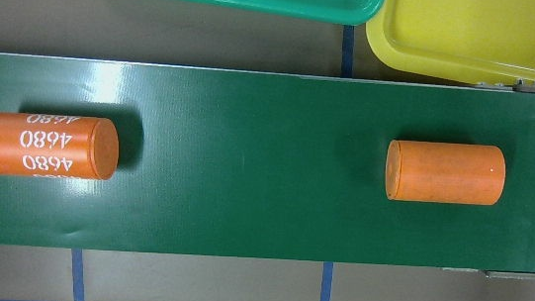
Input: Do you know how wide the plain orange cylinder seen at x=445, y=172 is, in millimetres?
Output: 44 millimetres
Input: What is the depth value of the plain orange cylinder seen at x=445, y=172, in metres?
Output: 0.338 metres
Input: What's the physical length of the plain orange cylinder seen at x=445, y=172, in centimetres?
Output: 8.7 centimetres
